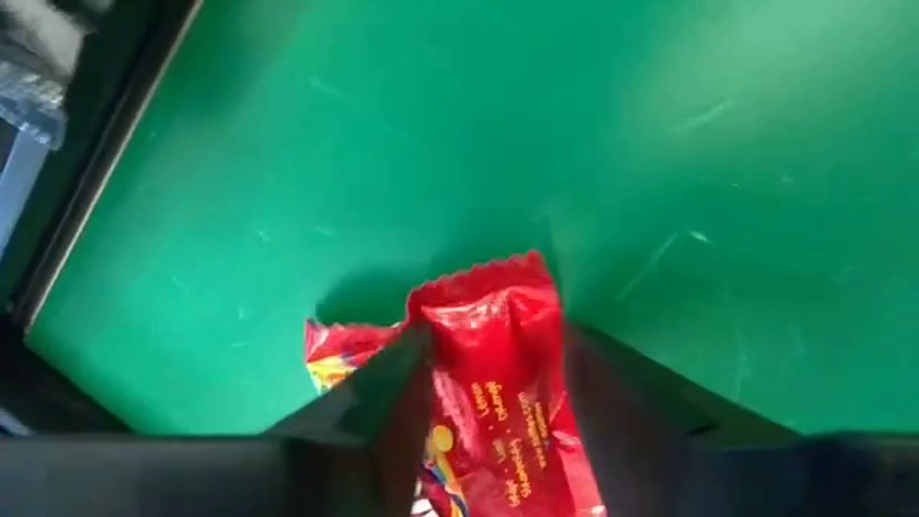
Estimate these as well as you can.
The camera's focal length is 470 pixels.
1. How far apart are the jaw tips and the red candy packet at <481, 359>?
0.015 m.
